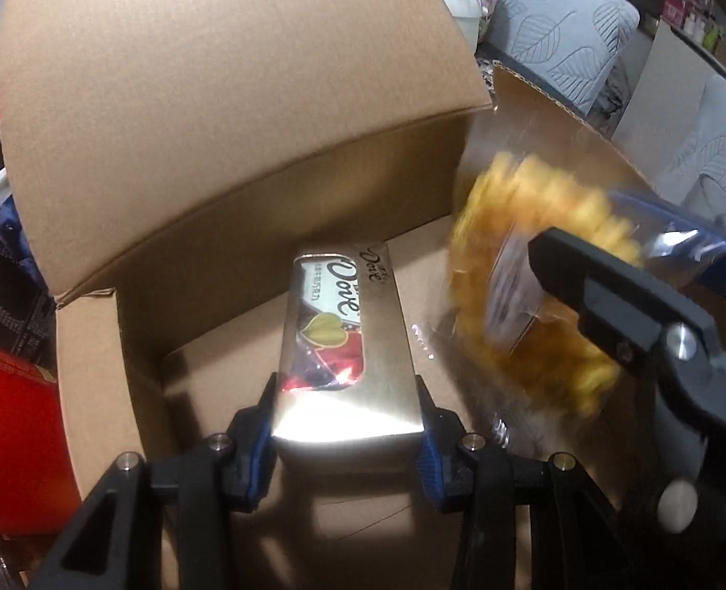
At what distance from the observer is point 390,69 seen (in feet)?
0.337

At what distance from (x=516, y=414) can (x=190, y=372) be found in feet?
0.580

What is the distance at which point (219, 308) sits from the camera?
0.153m

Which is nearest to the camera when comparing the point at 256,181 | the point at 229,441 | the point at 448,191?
the point at 229,441

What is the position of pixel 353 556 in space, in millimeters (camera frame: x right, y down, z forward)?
(-2, 132, 120)

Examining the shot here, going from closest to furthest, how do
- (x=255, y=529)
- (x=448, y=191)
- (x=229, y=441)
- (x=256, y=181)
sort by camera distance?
(x=229, y=441)
(x=256, y=181)
(x=255, y=529)
(x=448, y=191)

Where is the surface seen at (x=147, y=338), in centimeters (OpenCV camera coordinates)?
(-10.9, 2.2, 13.3)

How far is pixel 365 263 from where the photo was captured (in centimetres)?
12.3

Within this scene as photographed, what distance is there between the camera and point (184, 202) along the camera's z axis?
0.312 ft

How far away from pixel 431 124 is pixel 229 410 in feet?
0.561

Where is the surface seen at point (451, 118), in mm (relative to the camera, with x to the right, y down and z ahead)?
(39, -76, 119)

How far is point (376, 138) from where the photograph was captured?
112 mm

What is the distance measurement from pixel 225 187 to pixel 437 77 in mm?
98

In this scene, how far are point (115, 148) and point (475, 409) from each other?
19.8 centimetres

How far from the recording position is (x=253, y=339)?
165 millimetres

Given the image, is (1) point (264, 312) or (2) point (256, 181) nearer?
(2) point (256, 181)

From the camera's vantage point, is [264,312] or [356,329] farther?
[264,312]

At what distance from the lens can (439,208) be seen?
182mm

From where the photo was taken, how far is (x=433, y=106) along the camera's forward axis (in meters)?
0.113

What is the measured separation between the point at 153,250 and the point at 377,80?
0.107 meters

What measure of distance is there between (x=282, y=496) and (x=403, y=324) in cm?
10.9

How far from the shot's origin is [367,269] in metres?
0.121

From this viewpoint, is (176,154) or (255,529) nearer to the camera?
(176,154)
